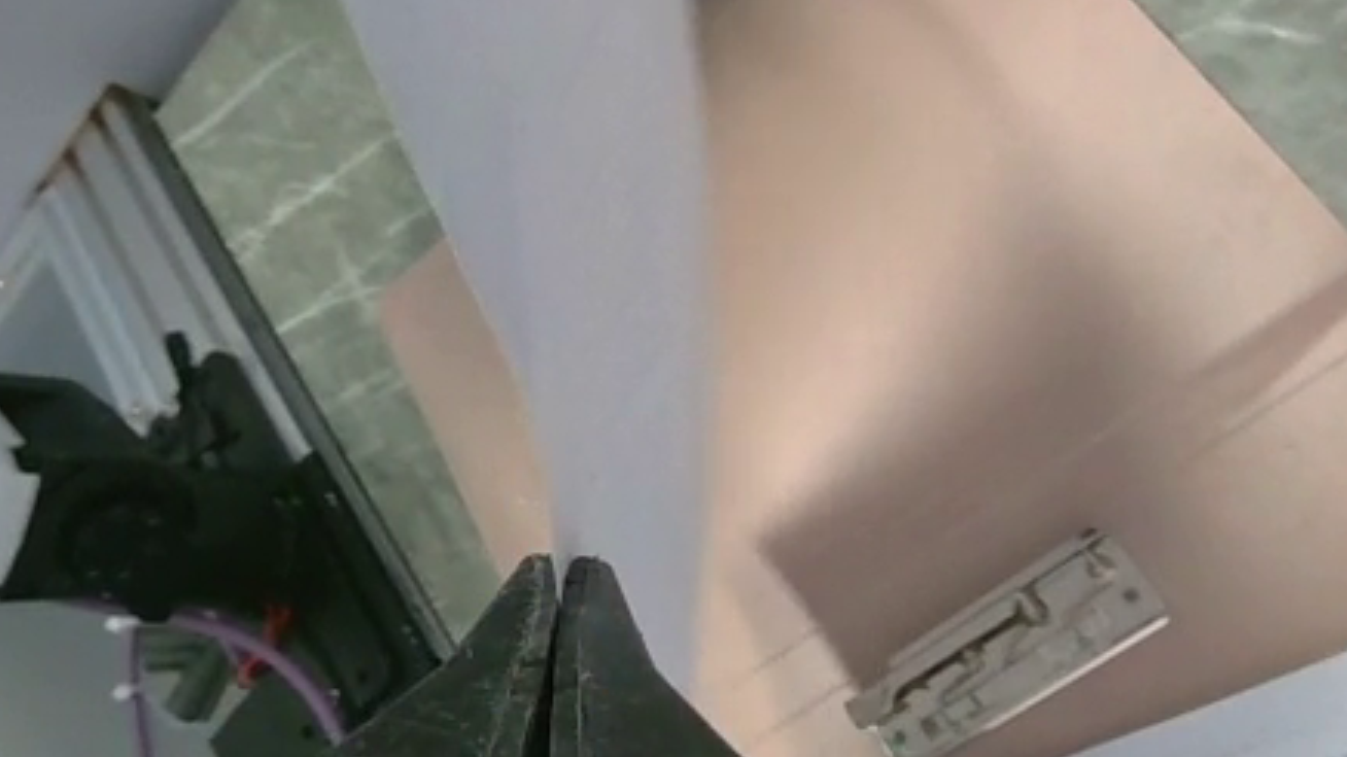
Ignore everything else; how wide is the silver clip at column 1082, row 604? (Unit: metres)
About 0.035 metres
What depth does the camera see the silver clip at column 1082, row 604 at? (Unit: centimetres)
About 37.1 centimetres
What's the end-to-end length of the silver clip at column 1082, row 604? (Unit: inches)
About 3.9 inches
